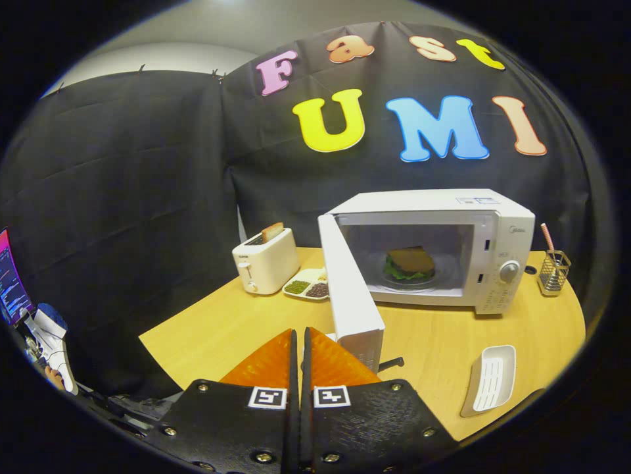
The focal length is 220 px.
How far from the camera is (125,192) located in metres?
0.627

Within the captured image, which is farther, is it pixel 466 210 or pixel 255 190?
pixel 255 190

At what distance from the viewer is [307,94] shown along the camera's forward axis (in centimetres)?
76.6

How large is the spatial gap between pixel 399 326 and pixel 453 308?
0.472ft

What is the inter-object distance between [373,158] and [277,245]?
1.687ft

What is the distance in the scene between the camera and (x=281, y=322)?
465 mm

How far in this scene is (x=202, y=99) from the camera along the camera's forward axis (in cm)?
83.8

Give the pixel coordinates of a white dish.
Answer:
(491, 380)

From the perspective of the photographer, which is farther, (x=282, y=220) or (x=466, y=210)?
(x=282, y=220)

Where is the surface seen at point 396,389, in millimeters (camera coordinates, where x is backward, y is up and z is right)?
(-60, -69, 34)

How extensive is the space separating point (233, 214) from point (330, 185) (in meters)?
0.581

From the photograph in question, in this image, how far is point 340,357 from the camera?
0.099 meters

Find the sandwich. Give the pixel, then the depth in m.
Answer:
(409, 263), 0.499 m

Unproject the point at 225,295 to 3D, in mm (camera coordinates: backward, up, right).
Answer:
(-622, -212, -288)

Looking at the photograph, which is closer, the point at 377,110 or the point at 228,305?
the point at 228,305

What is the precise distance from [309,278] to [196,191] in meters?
0.746

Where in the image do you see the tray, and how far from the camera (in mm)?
(307,286), 611 mm

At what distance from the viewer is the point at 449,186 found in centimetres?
64.9

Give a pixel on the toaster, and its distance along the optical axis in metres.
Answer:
[265, 261], 0.586 metres

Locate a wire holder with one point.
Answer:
[553,271]

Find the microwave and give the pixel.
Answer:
[468,247]

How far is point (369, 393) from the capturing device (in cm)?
6.0

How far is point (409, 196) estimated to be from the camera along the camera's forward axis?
1.587ft
